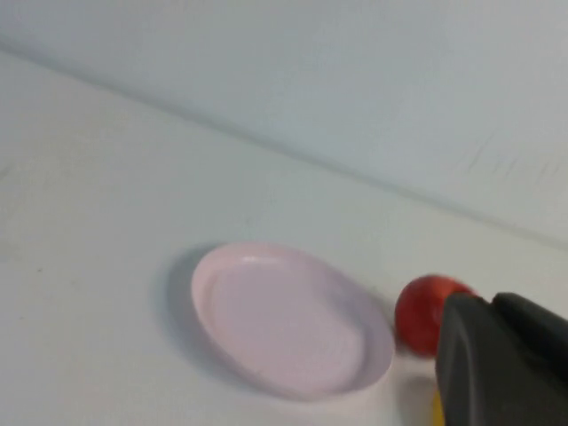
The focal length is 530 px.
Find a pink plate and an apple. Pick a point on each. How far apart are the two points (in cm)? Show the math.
Pink plate: pixel (288, 320), depth ~ 48.7 cm
Apple: pixel (425, 312), depth ~ 49.6 cm
Offset in the image plane ~ 12.6 cm
Depth offset = 49.6 - 48.7 = 0.9 cm
Distance = sqrt(offset in the image plane**2 + depth offset**2) = sqrt(12.6**2 + 0.9**2) = 12.6 cm
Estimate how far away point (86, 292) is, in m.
0.43
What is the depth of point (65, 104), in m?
0.67
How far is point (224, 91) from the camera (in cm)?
73.4
